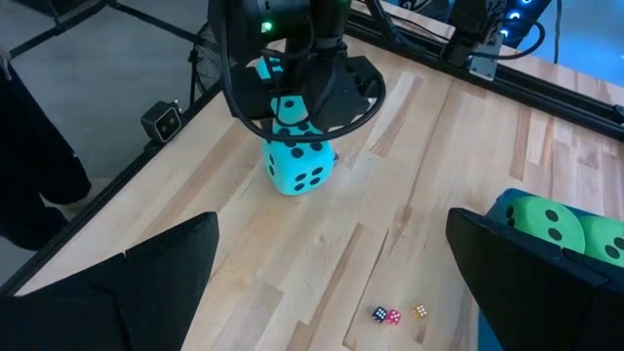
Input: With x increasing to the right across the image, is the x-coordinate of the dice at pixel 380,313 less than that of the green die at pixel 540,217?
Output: yes
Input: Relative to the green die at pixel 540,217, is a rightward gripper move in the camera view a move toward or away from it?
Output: toward
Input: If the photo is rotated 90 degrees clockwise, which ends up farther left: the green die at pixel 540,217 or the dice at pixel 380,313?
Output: the dice
